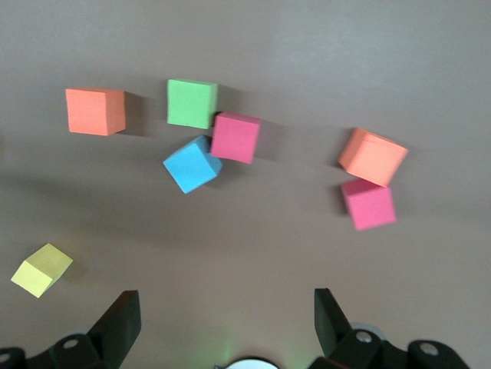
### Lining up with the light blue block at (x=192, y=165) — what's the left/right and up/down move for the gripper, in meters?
left 0.069 m, then up 0.057 m

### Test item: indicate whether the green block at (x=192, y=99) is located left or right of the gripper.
left

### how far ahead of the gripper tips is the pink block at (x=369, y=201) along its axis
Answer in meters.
0.279 m

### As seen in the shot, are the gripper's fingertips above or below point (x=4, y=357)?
above

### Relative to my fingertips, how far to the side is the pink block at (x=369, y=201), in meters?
right 0.196 m

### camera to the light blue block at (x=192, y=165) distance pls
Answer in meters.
0.446 m

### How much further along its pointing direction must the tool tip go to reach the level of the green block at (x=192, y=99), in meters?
0.265 m

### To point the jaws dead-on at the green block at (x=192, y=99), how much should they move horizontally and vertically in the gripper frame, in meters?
left 0.063 m, then up 0.149 m

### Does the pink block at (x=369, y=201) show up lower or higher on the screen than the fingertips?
higher

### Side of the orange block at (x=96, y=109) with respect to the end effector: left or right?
left

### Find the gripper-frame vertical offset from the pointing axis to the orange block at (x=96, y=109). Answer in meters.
up 0.138 m

